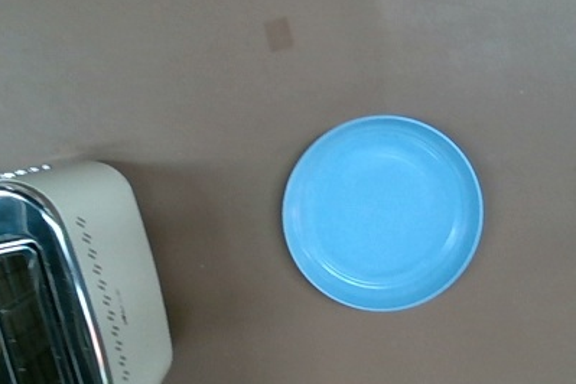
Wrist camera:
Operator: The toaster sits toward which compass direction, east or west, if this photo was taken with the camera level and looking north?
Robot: west
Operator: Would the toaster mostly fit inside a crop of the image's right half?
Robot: no
